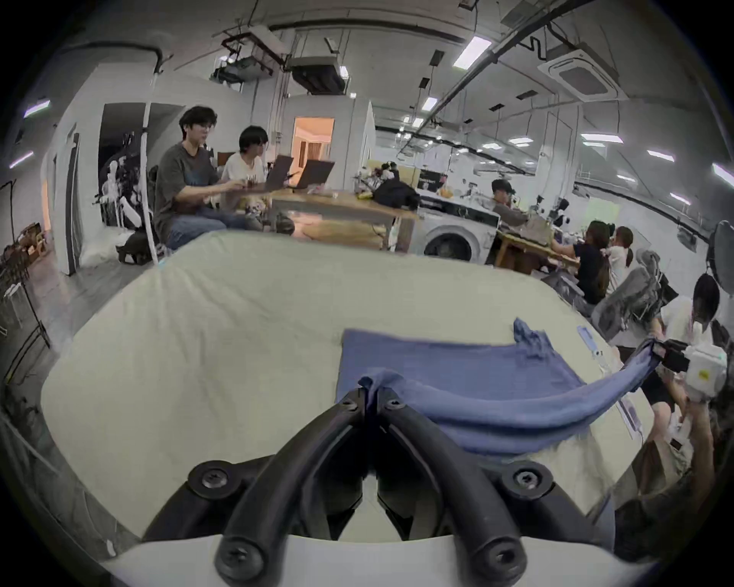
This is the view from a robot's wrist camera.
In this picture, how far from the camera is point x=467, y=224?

About 132.1 centimetres

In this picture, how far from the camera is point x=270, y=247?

About 67.3 centimetres

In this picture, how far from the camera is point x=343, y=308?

About 47.8 centimetres

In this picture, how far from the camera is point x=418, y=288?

About 61.0 centimetres

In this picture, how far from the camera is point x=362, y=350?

About 38.4 centimetres

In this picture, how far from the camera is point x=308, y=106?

About 425.4 centimetres

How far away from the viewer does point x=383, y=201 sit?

About 118.5 centimetres

